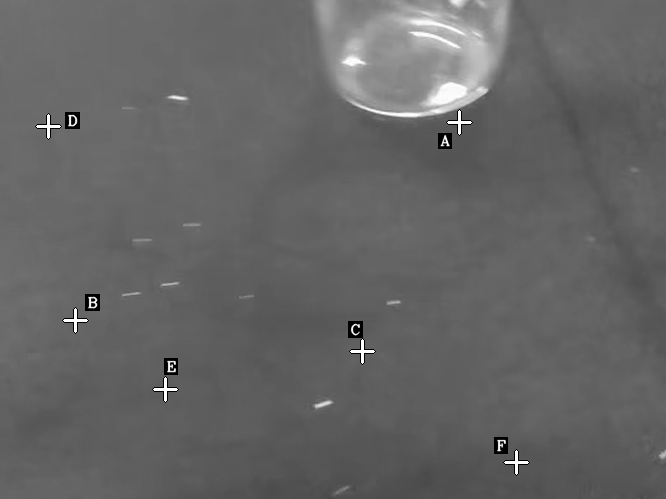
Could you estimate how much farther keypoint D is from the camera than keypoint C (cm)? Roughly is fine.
approx. 7 cm
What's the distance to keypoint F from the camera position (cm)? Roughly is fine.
approx. 20 cm
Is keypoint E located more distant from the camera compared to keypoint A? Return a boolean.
false
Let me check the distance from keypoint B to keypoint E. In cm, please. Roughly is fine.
approx. 4 cm
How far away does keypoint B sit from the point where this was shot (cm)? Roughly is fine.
approx. 25 cm
